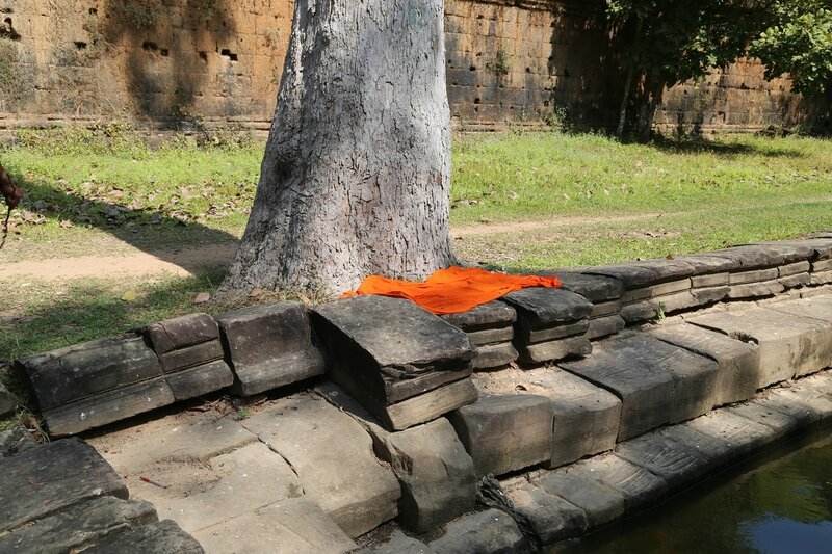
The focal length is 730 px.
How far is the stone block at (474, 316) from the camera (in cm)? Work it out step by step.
Edge pixels: (449, 323), (515, 310)
True size ≈ 34.6 cm
Size in pixels = √((515 − 449)² + (323 − 310)²) = 67 px
Distance from the camera = focal length × true size / size in pixels = 730 × 34.6 / 67 = 377.0 cm
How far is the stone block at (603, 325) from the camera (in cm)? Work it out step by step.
Edge pixels: (587, 332), (625, 323)
True size ≈ 23.6 cm
Size in pixels = √((625 − 587)² + (332 − 323)²) = 39 px
Distance from the camera = focal length × true size / size in pixels = 730 × 23.6 / 39 = 441.7 cm
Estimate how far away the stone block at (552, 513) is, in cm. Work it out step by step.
Edge pixels: (526, 483), (570, 538)
True size ≈ 31.5 cm
Size in pixels = √((570 − 526)² + (538 − 483)²) = 70 px
Distance from the camera = focal length × true size / size in pixels = 730 × 31.5 / 70 = 328.5 cm
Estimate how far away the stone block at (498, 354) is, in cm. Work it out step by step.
Edge pixels: (472, 360), (518, 354)
True size ≈ 24.2 cm
Size in pixels = √((518 − 472)² + (360 − 354)²) = 46 px
Distance from the camera = focal length × true size / size in pixels = 730 × 24.2 / 46 = 384.0 cm
